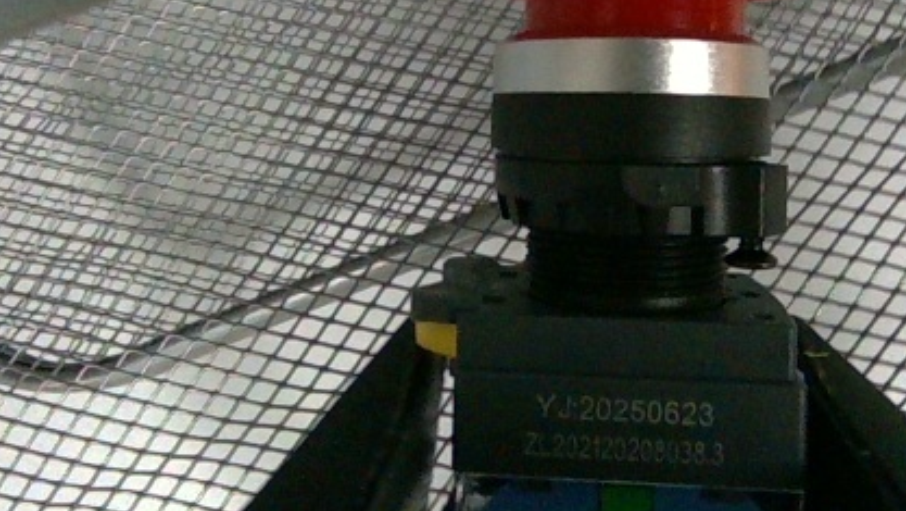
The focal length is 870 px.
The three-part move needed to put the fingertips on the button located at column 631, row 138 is 0 cm right, 3 cm up and 1 cm back.
